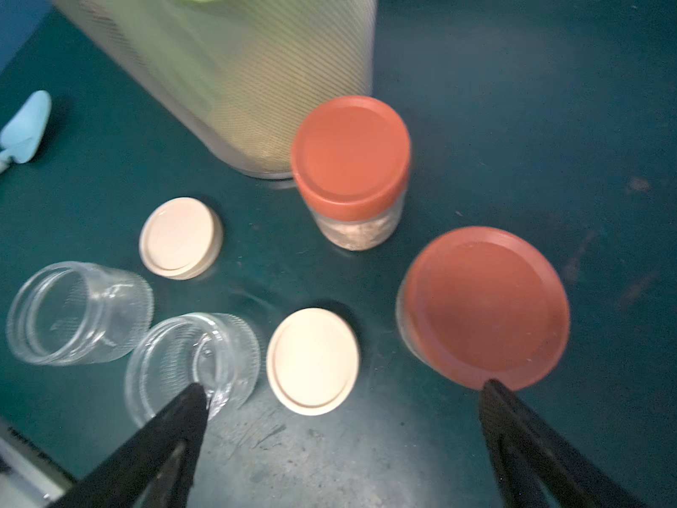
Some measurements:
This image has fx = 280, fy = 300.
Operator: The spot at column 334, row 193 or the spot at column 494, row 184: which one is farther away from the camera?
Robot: spot at column 494, row 184
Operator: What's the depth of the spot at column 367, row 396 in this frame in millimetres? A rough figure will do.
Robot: 253
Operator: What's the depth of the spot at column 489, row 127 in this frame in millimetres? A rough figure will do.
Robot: 300
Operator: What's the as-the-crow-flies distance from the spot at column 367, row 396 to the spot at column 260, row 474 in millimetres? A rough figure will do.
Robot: 108
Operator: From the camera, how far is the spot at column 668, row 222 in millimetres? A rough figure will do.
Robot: 257
